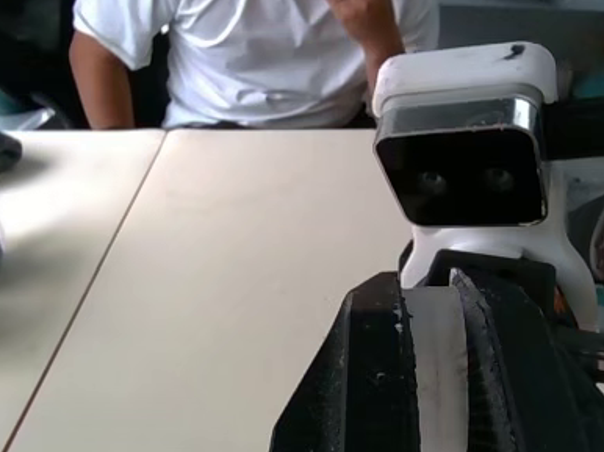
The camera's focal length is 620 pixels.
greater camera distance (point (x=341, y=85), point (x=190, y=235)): point (x=341, y=85)
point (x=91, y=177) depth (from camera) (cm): 63.2
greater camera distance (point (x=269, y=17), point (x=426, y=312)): point (x=269, y=17)
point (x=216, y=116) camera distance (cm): 106.1
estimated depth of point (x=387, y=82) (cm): 15.6
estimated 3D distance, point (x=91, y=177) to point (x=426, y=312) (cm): 59.2
